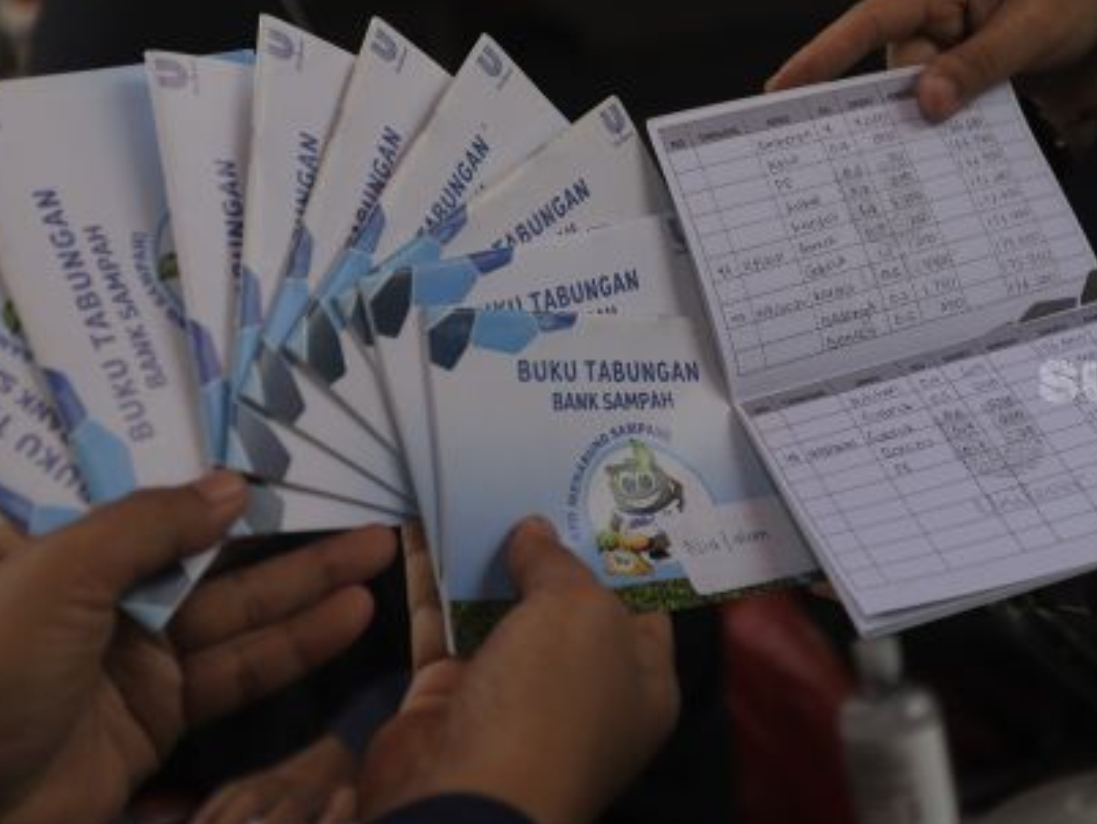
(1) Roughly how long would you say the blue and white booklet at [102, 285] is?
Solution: Approximately 14.7cm.
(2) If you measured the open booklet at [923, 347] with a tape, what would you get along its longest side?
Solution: Approximately 18.0cm.
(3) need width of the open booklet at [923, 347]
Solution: Approximately 12.0cm.
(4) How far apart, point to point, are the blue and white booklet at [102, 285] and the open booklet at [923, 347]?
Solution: Approximately 25.2cm.
